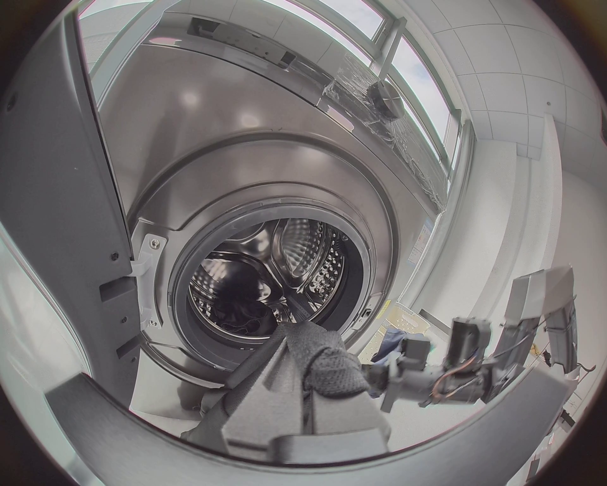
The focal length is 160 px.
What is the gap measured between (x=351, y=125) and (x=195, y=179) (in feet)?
0.584

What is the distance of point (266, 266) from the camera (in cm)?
51.7

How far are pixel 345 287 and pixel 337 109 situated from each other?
0.310m

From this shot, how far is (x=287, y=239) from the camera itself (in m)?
0.518

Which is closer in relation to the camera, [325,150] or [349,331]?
[325,150]

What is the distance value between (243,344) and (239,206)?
11.38 inches

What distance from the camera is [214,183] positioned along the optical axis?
143mm

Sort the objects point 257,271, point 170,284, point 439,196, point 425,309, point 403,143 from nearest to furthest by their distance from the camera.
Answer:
1. point 170,284
2. point 403,143
3. point 439,196
4. point 257,271
5. point 425,309

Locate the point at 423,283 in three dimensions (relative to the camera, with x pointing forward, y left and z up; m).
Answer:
(1.830, -1.578, -0.541)

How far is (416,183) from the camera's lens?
0.796 ft

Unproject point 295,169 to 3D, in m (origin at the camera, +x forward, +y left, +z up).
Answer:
(0.171, 0.008, 0.080)

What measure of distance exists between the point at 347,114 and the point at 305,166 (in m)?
0.080

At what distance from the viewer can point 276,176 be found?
16.7 centimetres

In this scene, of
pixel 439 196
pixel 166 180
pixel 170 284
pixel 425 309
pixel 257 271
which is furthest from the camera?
pixel 425 309

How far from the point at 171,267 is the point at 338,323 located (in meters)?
0.310

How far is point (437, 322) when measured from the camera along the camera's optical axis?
1.711 metres

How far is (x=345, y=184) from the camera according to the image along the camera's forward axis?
20.3 centimetres

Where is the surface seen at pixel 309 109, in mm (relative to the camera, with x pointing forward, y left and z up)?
(140, -7, 137)

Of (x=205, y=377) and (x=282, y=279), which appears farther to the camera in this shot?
(x=282, y=279)

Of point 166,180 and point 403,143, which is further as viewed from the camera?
point 403,143

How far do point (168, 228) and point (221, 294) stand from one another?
42.5cm

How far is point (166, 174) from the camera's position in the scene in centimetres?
11.5

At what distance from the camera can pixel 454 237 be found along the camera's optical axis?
1.663 m
